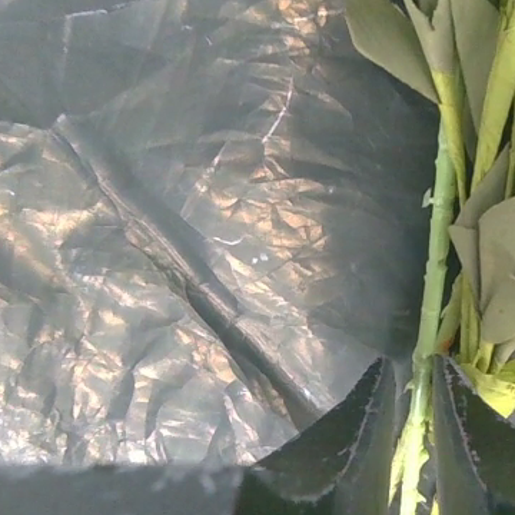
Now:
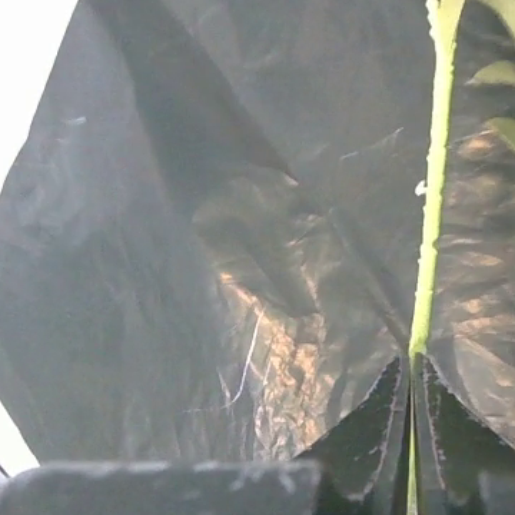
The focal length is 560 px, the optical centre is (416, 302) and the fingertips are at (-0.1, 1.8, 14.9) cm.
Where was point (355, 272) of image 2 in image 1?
[126, 226]
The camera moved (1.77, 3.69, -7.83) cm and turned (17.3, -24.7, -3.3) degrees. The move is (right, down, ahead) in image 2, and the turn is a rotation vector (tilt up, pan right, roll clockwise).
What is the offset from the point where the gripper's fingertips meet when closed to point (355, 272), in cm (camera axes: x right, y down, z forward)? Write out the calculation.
In image 1: (126, 226)
Lens distortion: small
Without the rotation = (126, 226) rotated by (-17.3, 24.7, 3.3) degrees = (390, 390)
Parallax in y = 390 - 272 = 118 px
Pixels from centre = 390 - 302 = 88 px
Depth = (focal length · move down - pixels from centre · move ahead) / parallax = (560 · 3.69 - 88 · (-7.83)) / 118 = (2066.4 - (-689.04)) / 118 = 2755.44 / 118 = 23.4 cm
Right of the camera = (x - centre x) · depth / focal length = (355 - 416) · 23.4 / 560 = -2.5 cm
Down from the camera = (y - centre y) · depth / focal length = (272 - 302) · 23.4 / 560 = -1.3 cm
From the fingertips = (right, down, depth) - fingertips = (-2.5, -1.3, 23.4) - (-0.1, 1.8, 14.9) = (-2.4, -3.1, 8.5) cm
Is that point where the fingertips would close? no
